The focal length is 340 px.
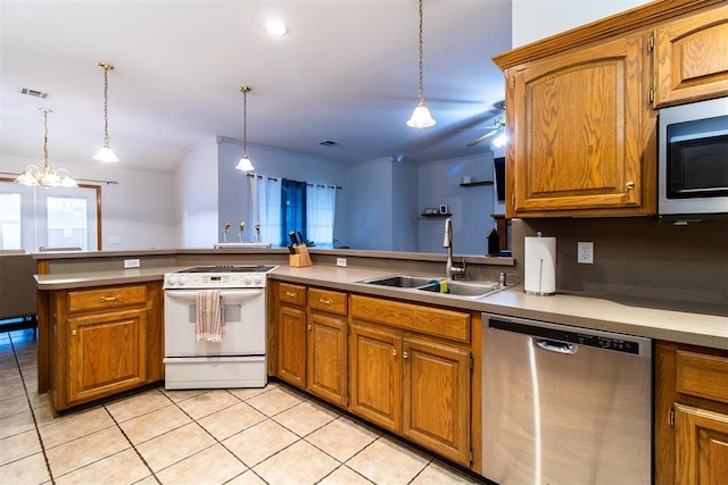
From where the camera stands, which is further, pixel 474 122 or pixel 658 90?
pixel 474 122

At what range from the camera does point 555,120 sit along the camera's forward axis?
1.60 m

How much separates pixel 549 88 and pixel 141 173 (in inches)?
261

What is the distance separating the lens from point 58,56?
2709 millimetres

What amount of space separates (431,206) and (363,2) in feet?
15.7

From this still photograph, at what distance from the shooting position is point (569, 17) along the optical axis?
5.98ft

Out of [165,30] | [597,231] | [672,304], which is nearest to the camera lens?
[672,304]

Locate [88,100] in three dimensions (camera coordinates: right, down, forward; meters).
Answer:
(-2.96, -1.53, 3.62)

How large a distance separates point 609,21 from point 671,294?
1246mm

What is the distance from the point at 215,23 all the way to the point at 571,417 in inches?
118

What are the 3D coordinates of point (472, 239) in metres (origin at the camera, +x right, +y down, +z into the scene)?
(1.97, -0.06, 6.12)

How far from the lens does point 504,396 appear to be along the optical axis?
1.48 metres

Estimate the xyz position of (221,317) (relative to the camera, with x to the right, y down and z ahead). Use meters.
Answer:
(-1.06, 0.56, 2.50)

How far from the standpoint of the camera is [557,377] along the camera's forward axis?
4.42 ft

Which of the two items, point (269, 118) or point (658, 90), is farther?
point (269, 118)

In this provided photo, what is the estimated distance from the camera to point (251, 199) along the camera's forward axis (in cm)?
520

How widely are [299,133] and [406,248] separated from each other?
118 inches

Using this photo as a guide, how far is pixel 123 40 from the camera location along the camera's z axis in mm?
2477

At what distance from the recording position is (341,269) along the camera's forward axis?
289 cm

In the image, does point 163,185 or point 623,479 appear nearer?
point 623,479

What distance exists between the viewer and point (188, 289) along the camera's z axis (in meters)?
2.51

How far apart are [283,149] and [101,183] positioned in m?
3.14

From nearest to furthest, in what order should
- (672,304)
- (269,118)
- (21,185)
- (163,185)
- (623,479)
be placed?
(623,479) < (672,304) < (269,118) < (21,185) < (163,185)
